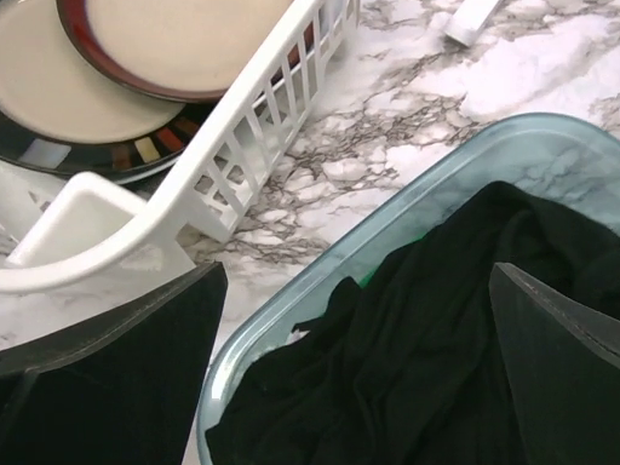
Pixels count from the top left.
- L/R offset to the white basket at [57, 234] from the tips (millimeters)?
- Just about 200 millimeters to the left.
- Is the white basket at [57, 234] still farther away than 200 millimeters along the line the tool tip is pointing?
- no
